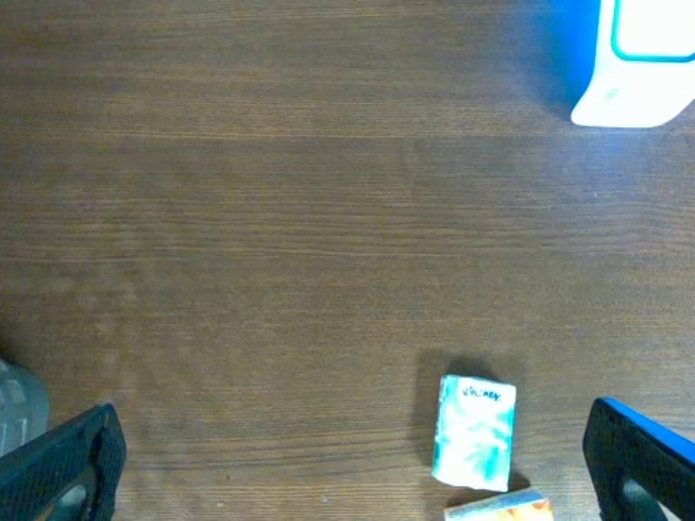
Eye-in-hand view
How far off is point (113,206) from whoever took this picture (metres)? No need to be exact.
0.40 m.
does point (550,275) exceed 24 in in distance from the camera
no
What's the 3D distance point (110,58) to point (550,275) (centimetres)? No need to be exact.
It comes to 43 cm.
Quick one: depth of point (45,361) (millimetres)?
Depth: 377 mm.
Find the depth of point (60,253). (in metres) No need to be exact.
Somewhere near 0.39 m.
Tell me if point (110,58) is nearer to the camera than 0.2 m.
no
